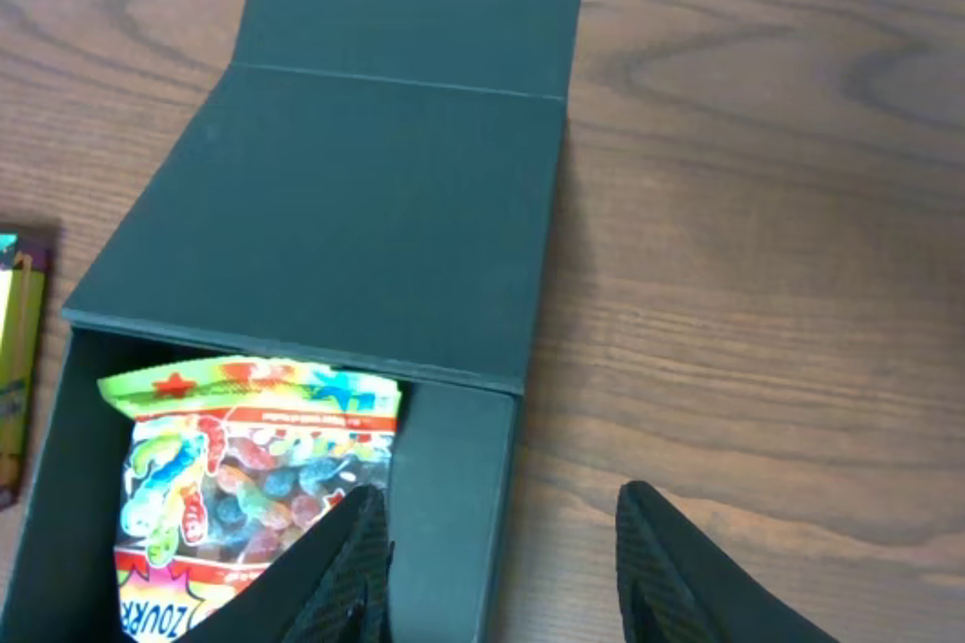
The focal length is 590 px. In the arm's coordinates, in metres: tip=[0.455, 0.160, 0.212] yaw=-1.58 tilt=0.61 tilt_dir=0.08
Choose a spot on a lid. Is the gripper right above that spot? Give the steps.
Lid: pixel (481, 39)
Spot straight below the gripper: (521, 453)
Error right in the picture ≈ -0.023 m
Error up in the picture ≈ 0.234 m
Picture right, in the arm's axes = (cos(yaw), sin(yaw)) = (cos(-1.58), sin(-1.58)) = (-0.009, -1.000)
Picture up, in the arm's axes = (-sin(yaw), cos(yaw)) = (1.000, -0.009)
Move = error right * picture right + error up * picture up = -0.023 * (-0.009, -1.000) + 0.234 * (1.000, -0.009) = (0.234, 0.021) m
Goal = tip + move = (0.455, 0.160) + (0.234, 0.021) = (0.689, 0.181) m
Length of the move = sqrt(0.234^2 + 0.021^2) = 0.235 m
Lined up (within 0.02 m)? 0.235 >= 0.02, so no
